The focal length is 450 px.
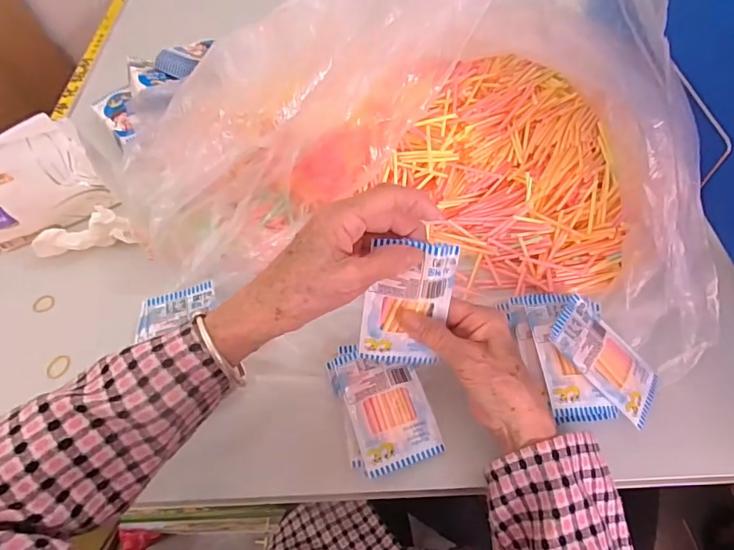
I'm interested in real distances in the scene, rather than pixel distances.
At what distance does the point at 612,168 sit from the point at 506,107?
14.0 cm

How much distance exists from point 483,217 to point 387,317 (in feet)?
0.611

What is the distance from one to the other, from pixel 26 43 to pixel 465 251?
81.9cm

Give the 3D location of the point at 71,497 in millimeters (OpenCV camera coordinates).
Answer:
(-165, 126, 266)

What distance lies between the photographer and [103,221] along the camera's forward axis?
49.7 centimetres

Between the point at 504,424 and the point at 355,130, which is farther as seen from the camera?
the point at 355,130

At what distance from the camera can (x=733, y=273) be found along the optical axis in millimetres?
402

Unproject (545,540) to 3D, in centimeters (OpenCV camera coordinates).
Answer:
(11.7, 17.4, 27.9)

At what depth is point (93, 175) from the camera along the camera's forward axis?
1.725ft

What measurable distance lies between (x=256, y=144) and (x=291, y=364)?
7.76 inches

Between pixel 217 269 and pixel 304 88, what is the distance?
19.1cm

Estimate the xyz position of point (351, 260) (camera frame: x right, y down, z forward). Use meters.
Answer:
(-0.009, -0.009, 0.285)

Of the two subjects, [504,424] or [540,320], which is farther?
[540,320]

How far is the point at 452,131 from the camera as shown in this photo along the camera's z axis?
1.599 ft

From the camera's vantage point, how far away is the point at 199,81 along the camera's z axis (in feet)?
1.378

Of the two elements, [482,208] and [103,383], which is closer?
[103,383]

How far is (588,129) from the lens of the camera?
45.3 cm

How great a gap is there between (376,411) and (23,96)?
781 mm

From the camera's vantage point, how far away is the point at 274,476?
15.77 inches

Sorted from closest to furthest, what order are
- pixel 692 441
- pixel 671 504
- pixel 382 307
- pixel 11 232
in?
pixel 382 307, pixel 692 441, pixel 11 232, pixel 671 504

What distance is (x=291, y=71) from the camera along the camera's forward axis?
1.367 ft

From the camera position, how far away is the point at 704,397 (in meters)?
0.408

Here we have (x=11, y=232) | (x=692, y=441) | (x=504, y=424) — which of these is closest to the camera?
(x=504, y=424)
